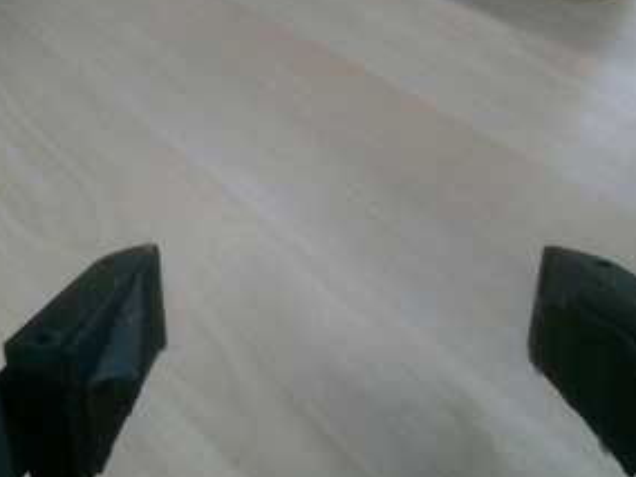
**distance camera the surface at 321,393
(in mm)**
about 136mm

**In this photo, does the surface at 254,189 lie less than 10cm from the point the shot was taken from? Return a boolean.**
false

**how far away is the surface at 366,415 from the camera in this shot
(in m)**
about 0.132m

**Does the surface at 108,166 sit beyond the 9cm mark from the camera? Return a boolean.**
true

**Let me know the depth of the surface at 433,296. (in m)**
about 0.149m

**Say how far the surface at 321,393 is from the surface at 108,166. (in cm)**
about 11.9cm

